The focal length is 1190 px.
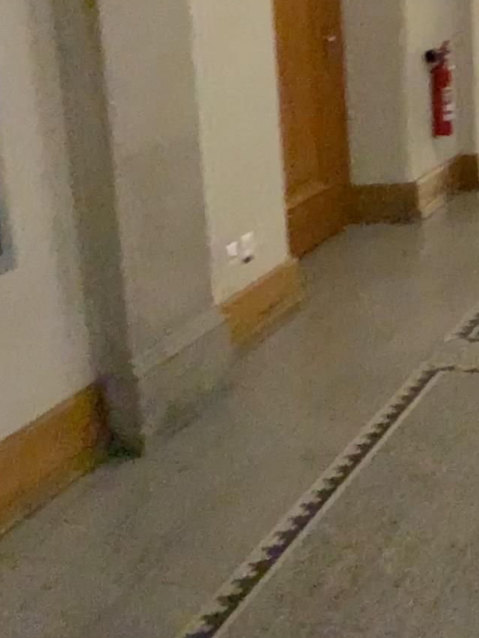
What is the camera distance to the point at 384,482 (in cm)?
334

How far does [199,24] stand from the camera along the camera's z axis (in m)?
4.08

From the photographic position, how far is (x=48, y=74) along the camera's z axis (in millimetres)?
3305

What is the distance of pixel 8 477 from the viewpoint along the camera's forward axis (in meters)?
3.27

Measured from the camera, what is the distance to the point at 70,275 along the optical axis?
137 inches

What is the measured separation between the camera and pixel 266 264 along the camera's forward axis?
4.65 meters

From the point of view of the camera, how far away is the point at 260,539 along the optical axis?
10.0ft

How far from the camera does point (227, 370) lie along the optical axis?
14.1 ft
